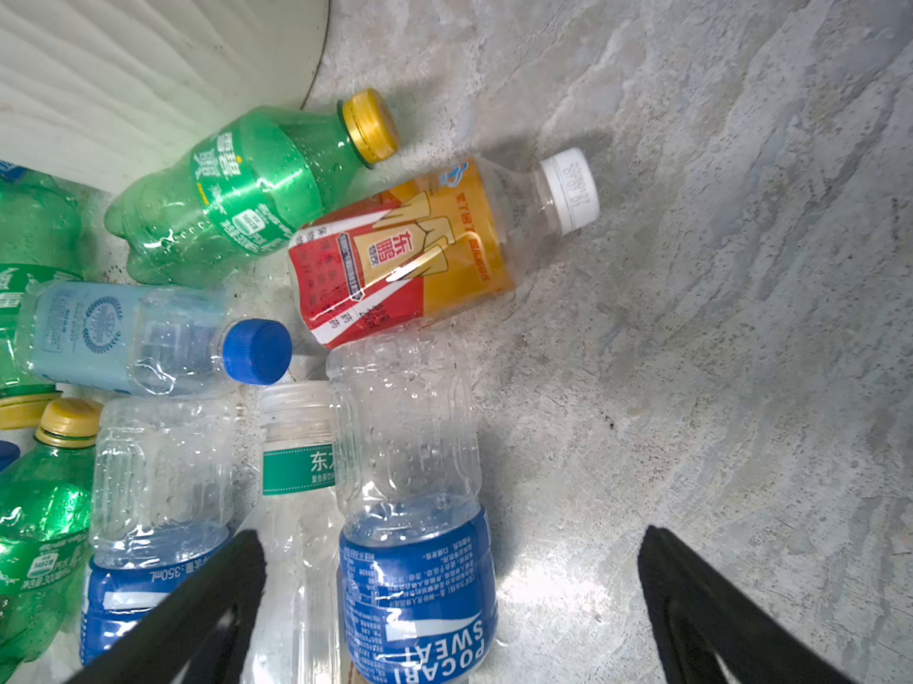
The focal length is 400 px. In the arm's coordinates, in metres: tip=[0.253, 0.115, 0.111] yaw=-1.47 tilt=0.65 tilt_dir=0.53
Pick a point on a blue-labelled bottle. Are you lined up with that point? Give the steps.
Blue-labelled bottle: at (414, 577)
Where the gripper would land if lowered vertically: (509, 459)
Error right in the picture ≈ -0.026 m
Error up in the picture ≈ -0.029 m
Picture right, in the arm's axes = (cos(yaw), sin(yaw)) = (cos(-1.47), sin(-1.47)) = (0.101, -0.995)
Picture up, in the arm's axes = (-sin(yaw), cos(yaw)) = (0.995, 0.101)
Move = error right · picture right + error up · picture up = -0.026 · (0.101, -0.995) + (-0.029) · (0.995, 0.101) = (-0.031, 0.023) m
Target = tip + move = (0.253, 0.115) + (-0.031, 0.023) = (0.222, 0.138) m
Length of the move = √((-0.031)² + 0.023²) = 0.039 m
Lined up (within 0.02 m)? 0.039 ≥ 0.02, so no
